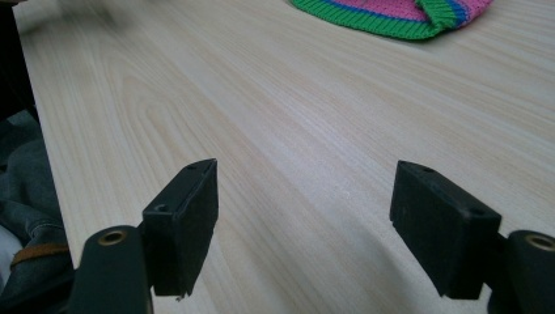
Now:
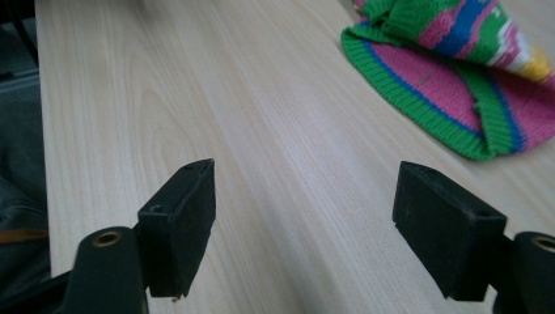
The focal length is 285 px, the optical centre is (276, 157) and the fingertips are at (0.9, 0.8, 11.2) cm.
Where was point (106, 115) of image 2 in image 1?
[94, 103]
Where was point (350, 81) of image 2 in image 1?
[301, 21]
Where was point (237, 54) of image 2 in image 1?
[198, 31]
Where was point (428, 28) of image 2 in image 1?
out of view
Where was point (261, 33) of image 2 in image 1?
[216, 12]
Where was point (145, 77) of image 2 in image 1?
[123, 69]
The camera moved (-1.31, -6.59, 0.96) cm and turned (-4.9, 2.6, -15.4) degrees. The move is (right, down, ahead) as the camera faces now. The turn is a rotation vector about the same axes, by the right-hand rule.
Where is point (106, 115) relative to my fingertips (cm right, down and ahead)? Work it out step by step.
In image 1: (94, 103)
Lens distortion: small
Corrected for the turn = (94, 103) rotated by (4.9, -2.6, 15.4) degrees = (96, 24)
Disparity in y = 24 - 115 = -91 px
Pixels from centre = 24 - 157 = -133 px
Depth = (focal length * move down - pixels from centre * move ahead) / disparity = (285 * (-6.59) - (-133) * 0.96) / (-91) = (-1878.15 - (-127.68)) / (-91) = -1750.47 / (-91) = 19.2 cm
Right of the camera = (x - centre x) * depth / focal length = (106 - 276) * 19.2 / 285 = -11.5 cm
Down from the camera = (y - centre y) * depth / focal length = (115 - 157) * 19.2 / 285 = -2.8 cm
From the fingertips = (right, down, depth) - fingertips = (-11.5, -2.8, 19.2) - (0.9, 0.8, 11.2) = (-12.4, -3.6, 8.0) cm
Between the fingers? no
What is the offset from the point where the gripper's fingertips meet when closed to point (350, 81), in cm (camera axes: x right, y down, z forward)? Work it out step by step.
In image 1: (301, 21)
Lens distortion: small
Corrected for the turn = (301, 21) rotated by (4.9, -2.6, 15.4) degrees = (329, 1)
Disparity in y = 1 - 81 = -80 px
Pixels from centre = 1 - 157 = -156 px
Depth = (focal length * move down - pixels from centre * move ahead) / disparity = (285 * (-6.59) - (-156) * 0.96) / (-80) = (-1878.15 - (-149.76)) / (-80) = -1728.39 / (-80) = 21.6 cm
Right of the camera = (x - centre x) * depth / focal length = (350 - 276) * 21.6 / 285 = 5.6 cm
Down from the camera = (y - centre y) * depth / focal length = (81 - 157) * 21.6 / 285 = -5.8 cm
From the fingertips = (right, down, depth) - fingertips = (5.6, -5.8, 21.6) - (0.9, 0.8, 11.2) = (4.7, -6.6, 10.4) cm
Between the fingers? no
